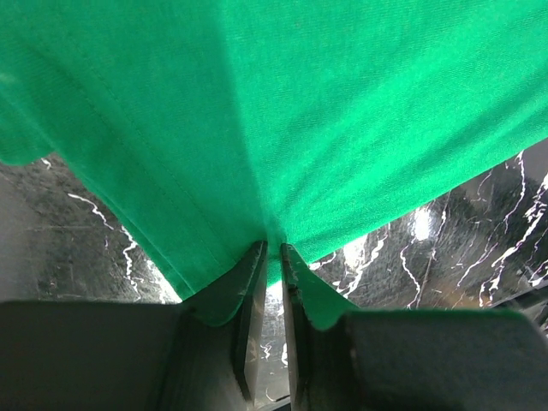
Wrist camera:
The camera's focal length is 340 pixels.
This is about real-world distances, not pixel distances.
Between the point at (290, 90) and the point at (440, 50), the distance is 6 centimeters.
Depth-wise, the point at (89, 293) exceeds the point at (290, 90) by 2 centimeters.
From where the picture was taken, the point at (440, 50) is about 12 centimeters away.
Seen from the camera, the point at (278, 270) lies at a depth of 16 centimeters.
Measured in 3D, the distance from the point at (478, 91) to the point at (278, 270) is 11 centimeters.
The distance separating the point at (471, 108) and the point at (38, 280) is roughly 19 centimeters.
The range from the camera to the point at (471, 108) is 14 centimeters.
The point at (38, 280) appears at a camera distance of 12 centimeters.
